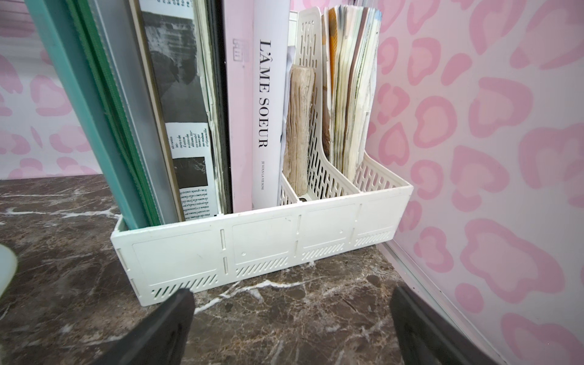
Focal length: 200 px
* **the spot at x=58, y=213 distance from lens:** 30.0 cm
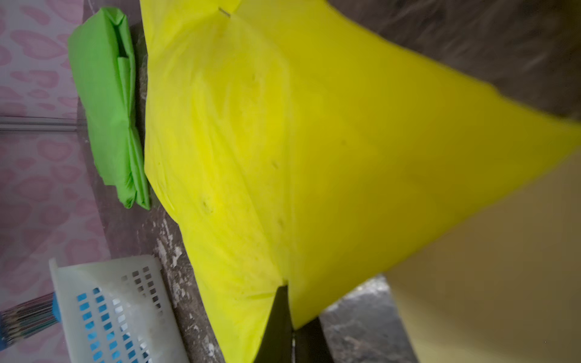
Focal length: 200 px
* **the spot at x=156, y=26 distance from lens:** 17.2 cm
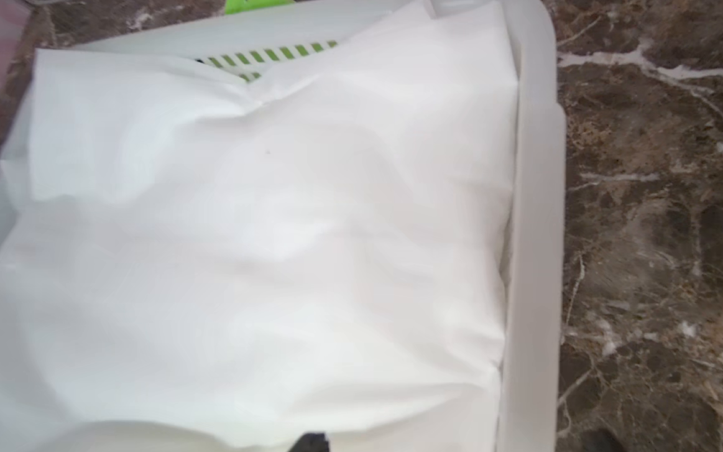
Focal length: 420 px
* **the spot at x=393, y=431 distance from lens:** 19.4 cm
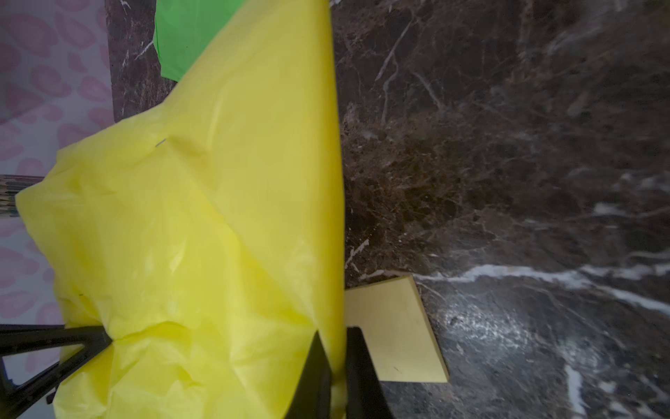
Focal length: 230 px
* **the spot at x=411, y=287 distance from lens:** 19.0 cm
